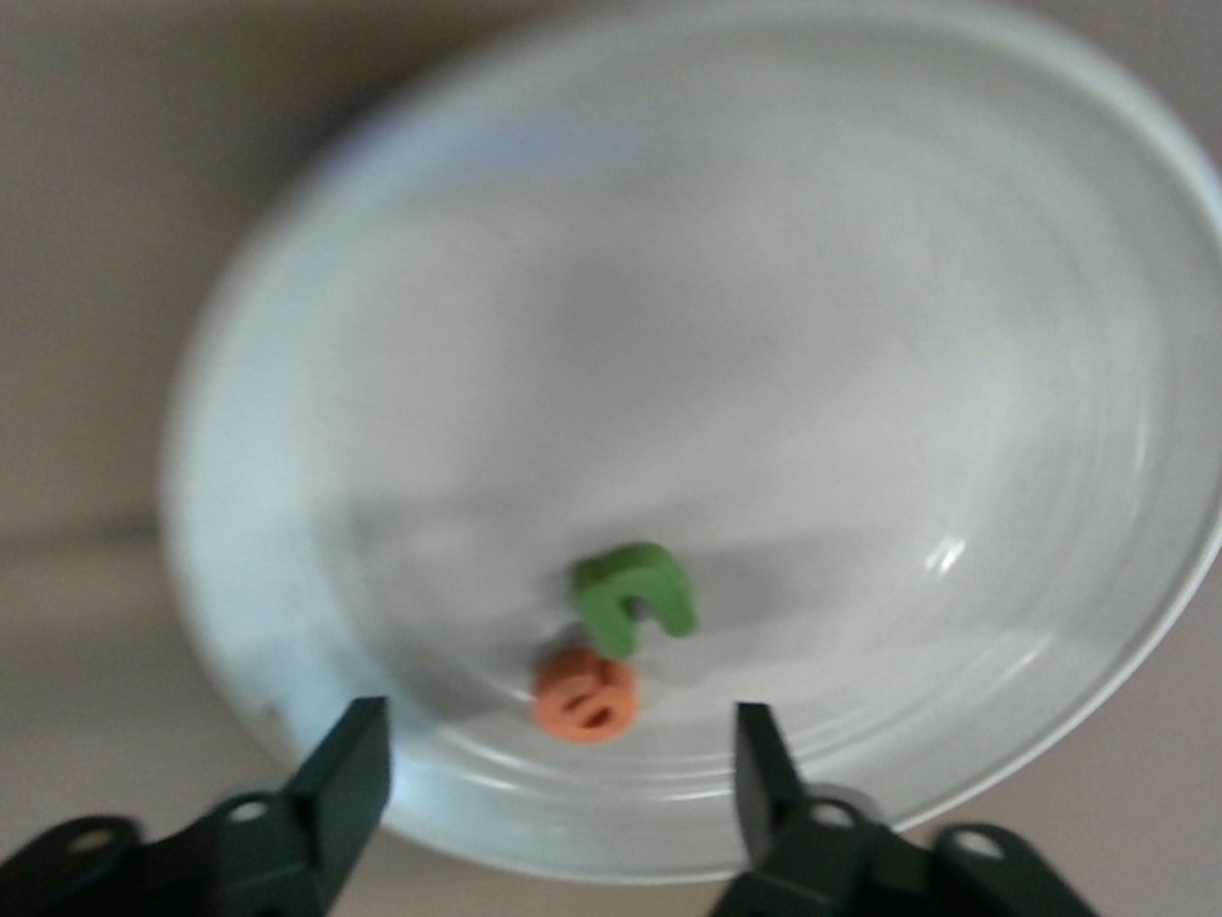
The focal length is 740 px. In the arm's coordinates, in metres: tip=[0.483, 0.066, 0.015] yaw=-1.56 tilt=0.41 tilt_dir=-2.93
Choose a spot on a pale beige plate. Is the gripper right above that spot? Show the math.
Pale beige plate: at (917, 287)
Going straight down, the gripper lands at: (564, 686)
Gap right in the image ≈ 0.070 m
Gap up in the image ≈ 0.093 m
Image right, in the arm's axes = (cos(yaw), sin(yaw)) = (cos(-1.56), sin(-1.56)) = (0.011, -1.000)
Image up, in the arm's axes = (-sin(yaw), cos(yaw)) = (1.000, 0.011)
Move = gap right * image right + gap up * image up = 0.070 * (0.011, -1.000) + 0.093 * (1.000, 0.011) = (0.094, -0.069) m
New position = tip + move = (0.483, 0.066) + (0.094, -0.069) = (0.577, -0.003) m
Distance to move = sqrt(0.094^2 + (-0.069)^2) = 0.117 m
Lined up (within 0.02 m)? 0.117 >= 0.02, so no
